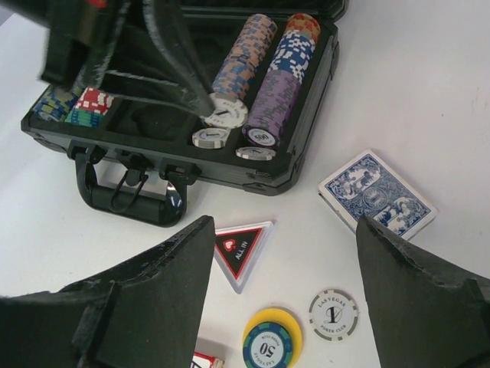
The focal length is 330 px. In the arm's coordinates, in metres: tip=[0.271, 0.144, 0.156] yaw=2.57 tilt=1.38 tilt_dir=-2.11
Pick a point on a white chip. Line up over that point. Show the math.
White chip: at (256, 153)
Going straight down, the gripper lands at: (320, 286)
Gap right in the picture ≈ -0.049 m
Gap up in the picture ≈ 0.111 m
Picture right, in the arm's axes = (cos(yaw), sin(yaw)) = (cos(2.57), sin(2.57)) = (-0.841, 0.541)
Picture up, in the arm's axes = (-sin(yaw), cos(yaw)) = (-0.541, -0.841)
Move = gap right × picture right + gap up × picture up = -0.049 × (-0.841, 0.541) + 0.111 × (-0.541, -0.841) = (-0.019, -0.120) m
New position = tip + move = (0.271, 0.144) + (-0.019, -0.120) = (0.252, 0.024) m
Distance to move = √((-0.019)² + (-0.120)²) = 0.121 m
Already lined up (within 0.02 m)? 0.121 ≥ 0.02, so no
